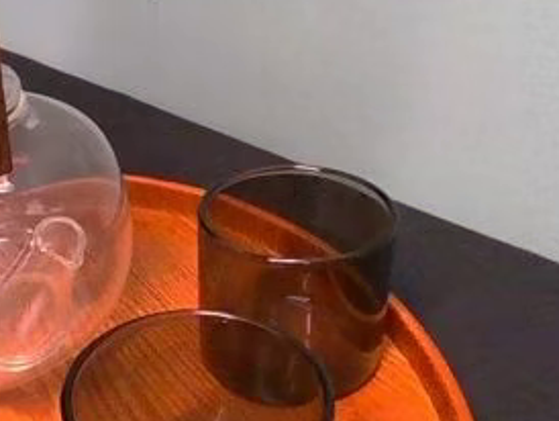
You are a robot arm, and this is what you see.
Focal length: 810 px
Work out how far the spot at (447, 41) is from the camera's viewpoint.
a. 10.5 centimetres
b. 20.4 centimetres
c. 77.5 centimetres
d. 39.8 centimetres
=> d
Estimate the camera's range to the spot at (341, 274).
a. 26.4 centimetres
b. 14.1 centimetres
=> a
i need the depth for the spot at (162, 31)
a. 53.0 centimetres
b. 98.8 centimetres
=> a
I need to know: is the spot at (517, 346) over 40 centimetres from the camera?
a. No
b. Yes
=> a
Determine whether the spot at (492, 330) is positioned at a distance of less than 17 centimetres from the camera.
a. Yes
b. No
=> b
